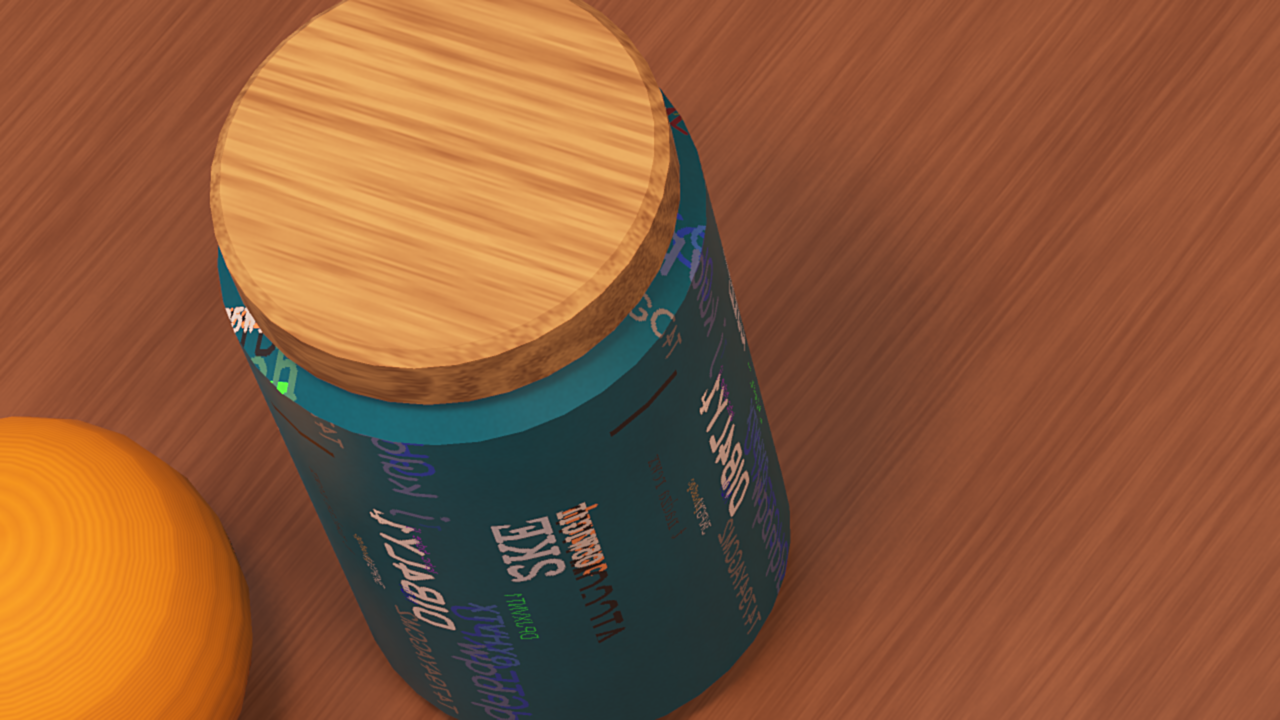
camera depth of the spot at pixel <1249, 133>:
32.1in
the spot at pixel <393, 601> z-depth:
29.1in
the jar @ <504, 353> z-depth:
26.2in
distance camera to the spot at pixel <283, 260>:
26.6in
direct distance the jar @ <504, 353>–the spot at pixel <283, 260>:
1.5in
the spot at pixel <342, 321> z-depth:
26.3in
